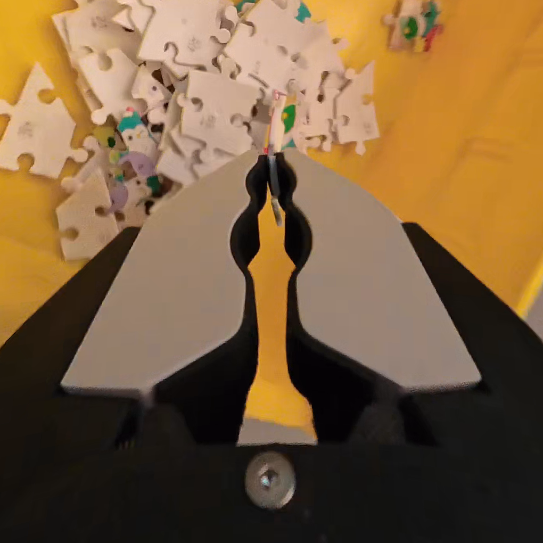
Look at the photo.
Query: Pixel [49, 417] nearer to the lens than pixel [217, 14]?
Result: Yes
Query: Estimate how far pixel [49, 417] lies from pixel [436, 104] in the physical scene.
Result: They're about 209mm apart.
Query: How far does the camera sit from pixel [256, 495]?
Result: Depth: 57mm.
Query: What's the range from the camera to pixel [449, 256]?
Result: Roughly 89mm.
Query: How far does pixel [449, 256] sit from pixel [14, 142]?
Result: Roughly 152mm.
Query: Work out which of pixel [438, 380] and pixel [436, 104] is closer to the camera.
Result: Pixel [438, 380] sits closer.
